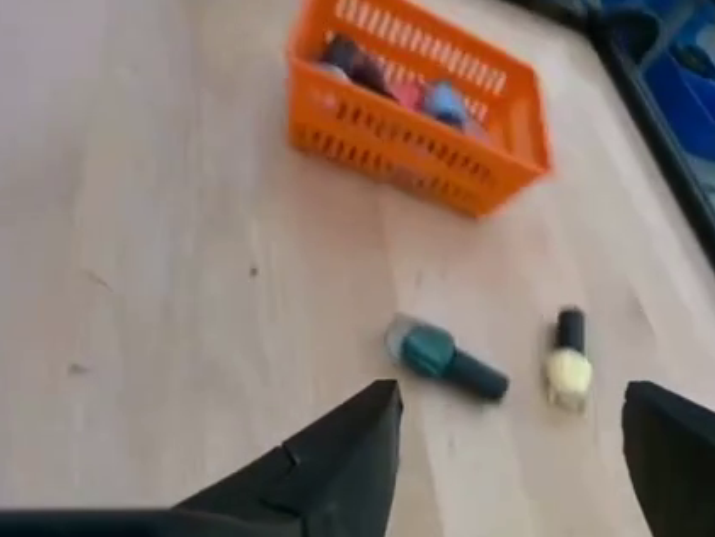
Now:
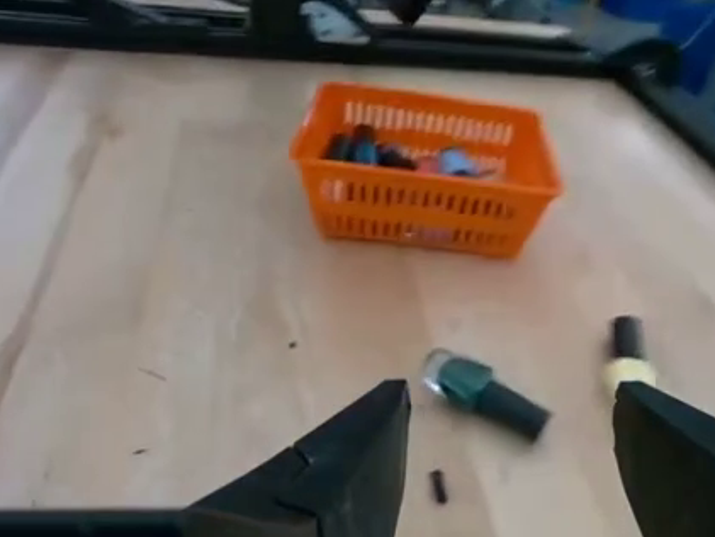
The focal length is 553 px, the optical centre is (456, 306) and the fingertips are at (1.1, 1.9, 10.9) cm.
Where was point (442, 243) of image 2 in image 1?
[415, 186]
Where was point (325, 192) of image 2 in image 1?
[312, 103]
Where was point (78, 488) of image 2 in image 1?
out of view
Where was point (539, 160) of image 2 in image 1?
[534, 130]
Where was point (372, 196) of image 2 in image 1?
[364, 122]
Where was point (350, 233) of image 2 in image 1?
[324, 151]
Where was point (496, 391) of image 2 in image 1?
[460, 365]
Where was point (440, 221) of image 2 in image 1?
[423, 166]
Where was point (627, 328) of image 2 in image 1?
[575, 321]
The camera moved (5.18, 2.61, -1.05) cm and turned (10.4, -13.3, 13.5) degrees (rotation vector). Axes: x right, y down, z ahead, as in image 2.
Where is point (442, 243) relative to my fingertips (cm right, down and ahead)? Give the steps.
Match in image 1: (415, 186)
Lens distortion: small
Corrected for the turn = (415, 186) rotated by (-10.4, 13.3, -13.5) degrees = (528, 285)
Shift in x = 528 - 442 = 86 px
Pixels from centre = 528 - 456 = 72 px
Depth = (focal length * move right - pixels from centre * move ahead) / shift = (553 * 5.18 - 72 * (-1.05)) / 86 = (2864.54 - (-75.6)) / 86 = 2940.14 / 86 = 34.2 cm
Right of the camera = (x - centre x) * depth / focal length = (442 - 456) * 34.2 / 553 = -0.9 cm
Down from the camera = (y - centre y) * depth / focal length = (243 - 306) * 34.2 / 553 = -3.9 cm
Offset = (right, down, depth) - fingertips = (-0.9, -3.9, 34.2) - (1.1, 1.9, 10.9) = (-2.0, -5.8, 23.3) cm
Between the fingers? no
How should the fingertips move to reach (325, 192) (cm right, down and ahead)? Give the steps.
Match in image 1: (312, 103)
Lens distortion: small
Corrected for the turn = (312, 103) rotated by (-10.4, 13.3, -13.5) degrees = (418, 237)
Shift in x = 418 - 325 = 93 px
Pixels from centre = 418 - 456 = -38 px
Depth = (focal length * move right - pixels from centre * move ahead) / shift = (553 * 5.18 - (-38) * (-1.05)) / 93 = (2864.54 - 39.9) / 93 = 2824.64 / 93 = 30.4 cm
Right of the camera = (x - centre x) * depth / focal length = (325 - 456) * 30.4 / 553 = -7.2 cm
Down from the camera = (y - centre y) * depth / focal length = (192 - 306) * 30.4 / 553 = -6.3 cm
Offset = (right, down, depth) - fingertips = (-7.2, -6.3, 30.4) - (1.1, 1.9, 10.9) = (-8.3, -8.2, 19.5) cm
Between the fingers? no
